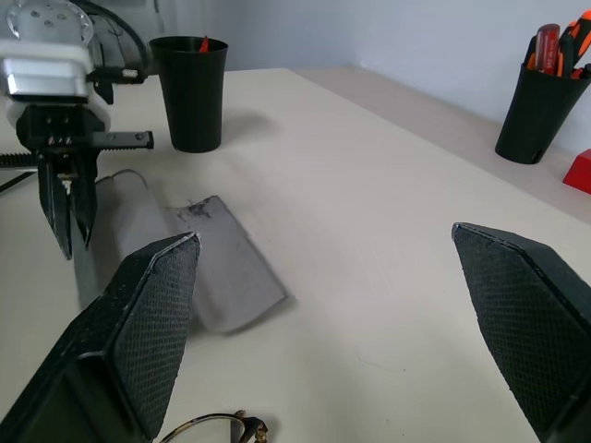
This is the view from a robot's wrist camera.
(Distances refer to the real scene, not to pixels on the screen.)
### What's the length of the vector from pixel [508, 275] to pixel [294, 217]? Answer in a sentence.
The vector from pixel [508, 275] to pixel [294, 217] has a length of 26.8 centimetres.

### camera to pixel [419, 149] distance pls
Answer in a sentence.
From the viewpoint of this photo, pixel [419, 149] is 50.5 centimetres away.

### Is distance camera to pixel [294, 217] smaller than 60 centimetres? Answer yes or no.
yes

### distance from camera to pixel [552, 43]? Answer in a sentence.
Relative to the camera, pixel [552, 43] sits at a depth of 43.6 centimetres.

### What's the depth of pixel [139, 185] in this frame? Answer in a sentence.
The camera depth at pixel [139, 185] is 35.9 centimetres.

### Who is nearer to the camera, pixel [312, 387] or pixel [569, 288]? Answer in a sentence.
Checking pixel [312, 387] against pixel [569, 288], the one with less depth is pixel [569, 288].

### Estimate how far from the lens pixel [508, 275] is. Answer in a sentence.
Looking through the camera, pixel [508, 275] is about 7.6 centimetres away.

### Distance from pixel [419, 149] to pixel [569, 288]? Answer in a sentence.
The straight-line distance between pixel [569, 288] and pixel [419, 149] is 47.3 centimetres.

